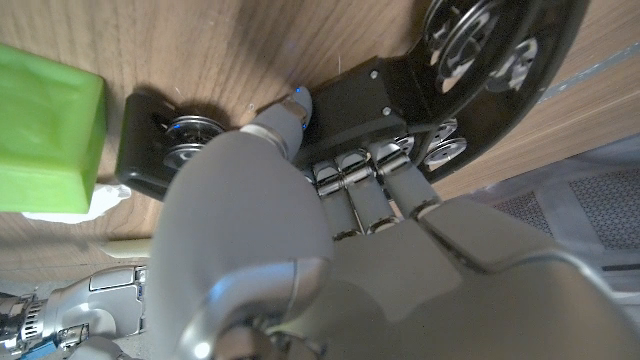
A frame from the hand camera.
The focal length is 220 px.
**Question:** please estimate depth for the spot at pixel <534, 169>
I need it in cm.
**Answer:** Its depth is about 38.2 centimetres.

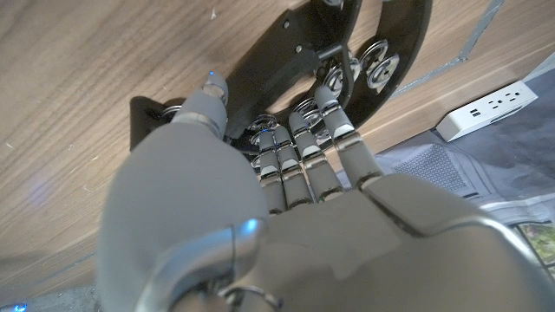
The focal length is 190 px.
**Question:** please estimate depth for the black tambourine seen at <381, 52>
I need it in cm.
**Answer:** Its depth is about 17.7 centimetres.

